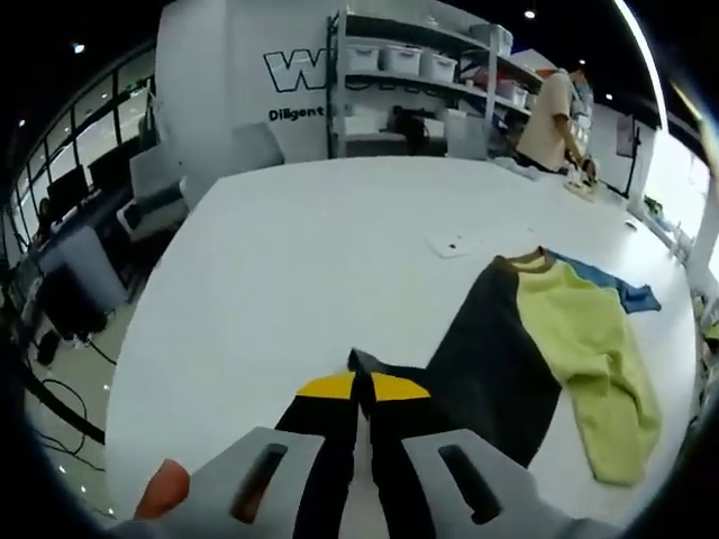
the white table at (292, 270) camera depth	29.4 cm
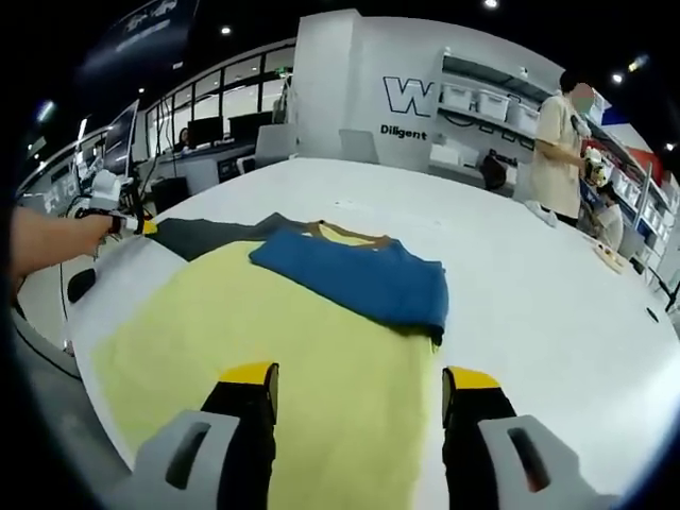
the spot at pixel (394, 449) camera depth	12.5 cm
